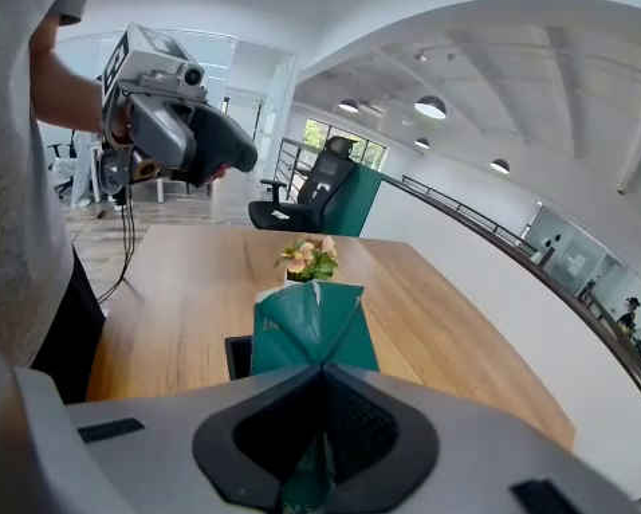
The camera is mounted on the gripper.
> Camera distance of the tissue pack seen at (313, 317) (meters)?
0.124 m.
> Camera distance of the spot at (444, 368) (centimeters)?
36.0 cm.
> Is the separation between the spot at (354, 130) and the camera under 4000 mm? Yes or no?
No.
